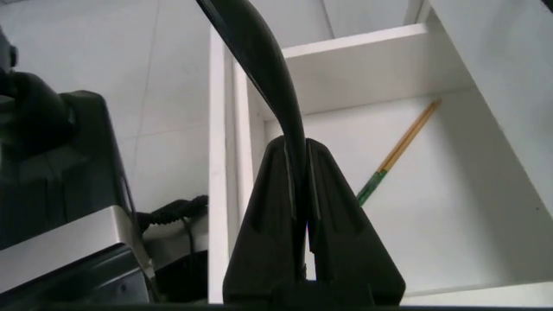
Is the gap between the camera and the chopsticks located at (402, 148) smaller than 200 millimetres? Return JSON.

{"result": false}

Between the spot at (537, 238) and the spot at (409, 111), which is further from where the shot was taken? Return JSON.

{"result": "spot at (409, 111)"}

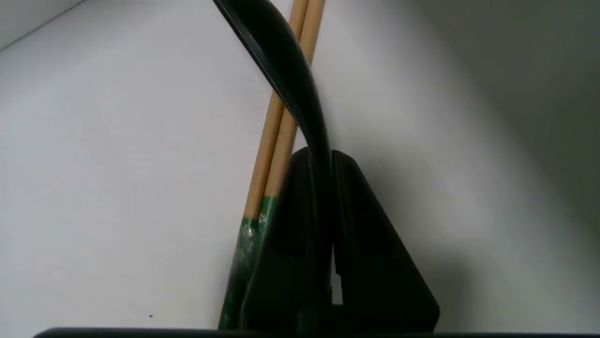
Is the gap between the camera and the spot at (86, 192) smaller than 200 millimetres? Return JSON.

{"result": true}

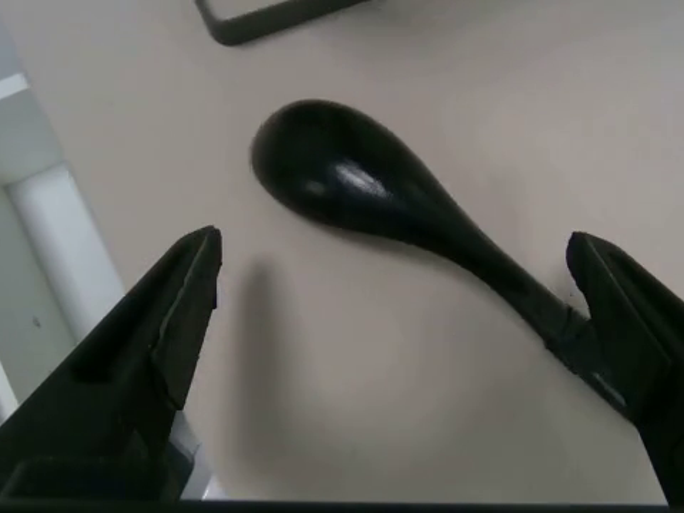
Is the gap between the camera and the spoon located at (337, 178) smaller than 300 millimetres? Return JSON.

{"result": true}

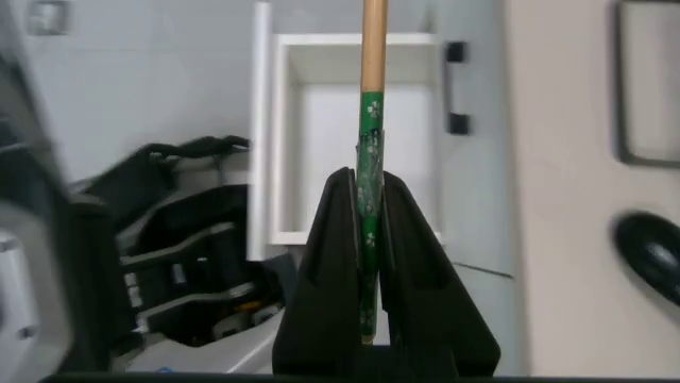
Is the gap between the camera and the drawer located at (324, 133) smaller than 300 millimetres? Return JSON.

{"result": false}

